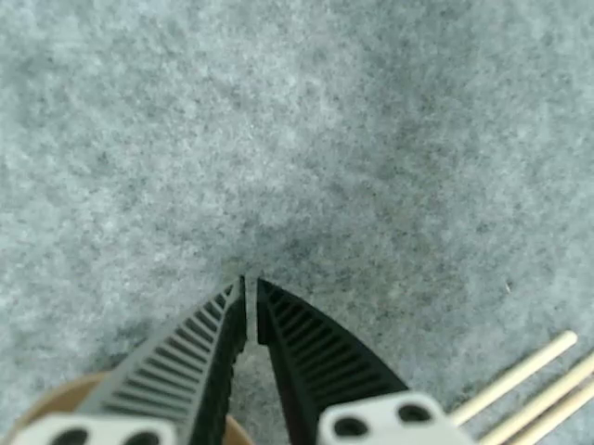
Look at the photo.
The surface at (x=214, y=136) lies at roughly 0.12m from the camera.
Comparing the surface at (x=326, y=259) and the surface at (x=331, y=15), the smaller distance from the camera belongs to the surface at (x=331, y=15).
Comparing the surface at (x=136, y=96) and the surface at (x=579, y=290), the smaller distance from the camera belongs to the surface at (x=136, y=96).
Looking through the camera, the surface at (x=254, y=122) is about 0.13m away.
